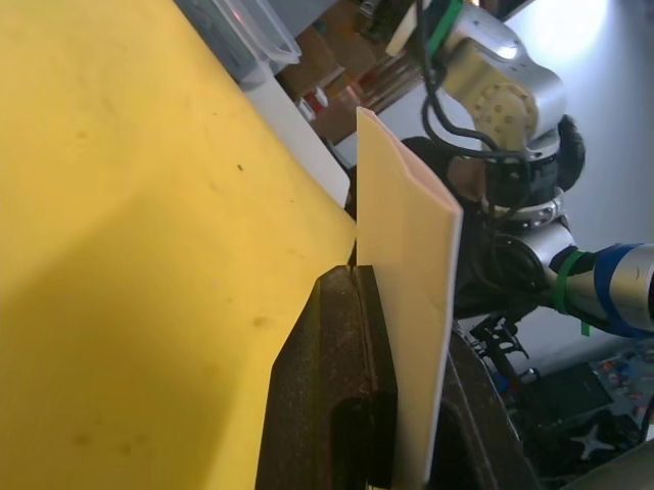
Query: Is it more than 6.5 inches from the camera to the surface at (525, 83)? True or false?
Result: true
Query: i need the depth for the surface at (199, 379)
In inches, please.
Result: Looks like 5.5 inches.
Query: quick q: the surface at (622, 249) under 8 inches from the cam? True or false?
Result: false
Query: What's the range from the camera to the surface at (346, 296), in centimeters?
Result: I'd estimate 7.3 centimeters.
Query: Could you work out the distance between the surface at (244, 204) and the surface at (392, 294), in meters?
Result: Close to 0.192 meters.
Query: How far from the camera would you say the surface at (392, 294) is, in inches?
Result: Around 2.5 inches.
